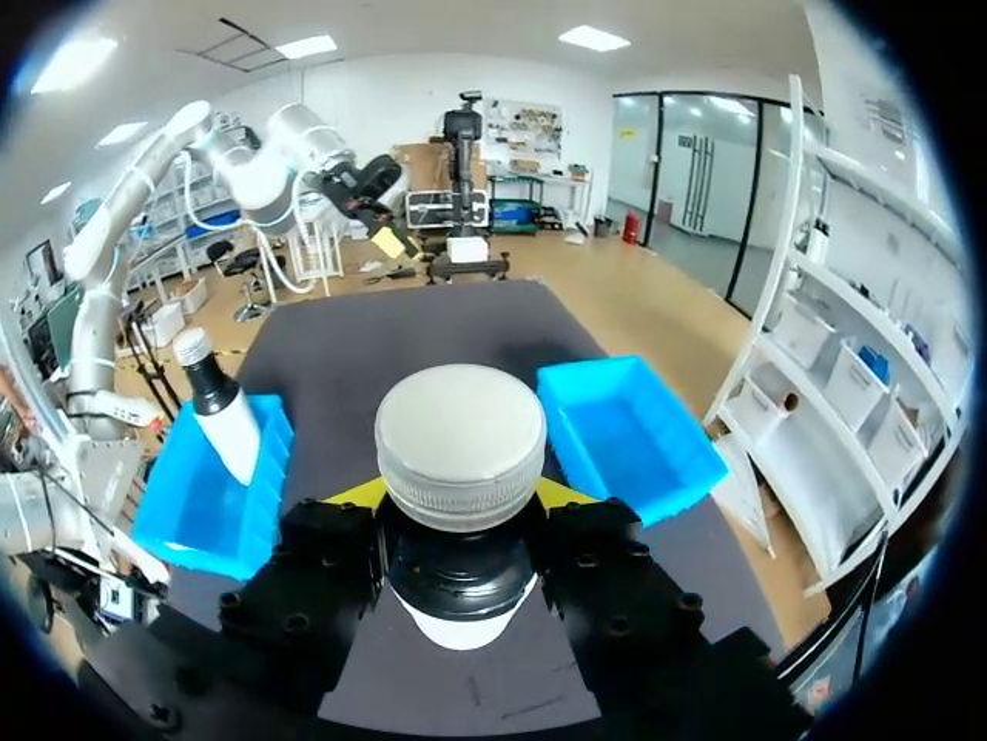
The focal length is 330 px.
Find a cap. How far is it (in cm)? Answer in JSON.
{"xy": [460, 428], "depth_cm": 7.9}
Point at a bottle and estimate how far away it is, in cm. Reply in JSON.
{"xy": [221, 405], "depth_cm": 24.5}
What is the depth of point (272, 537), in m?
0.256
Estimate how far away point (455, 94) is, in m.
3.170
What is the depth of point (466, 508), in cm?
7.1
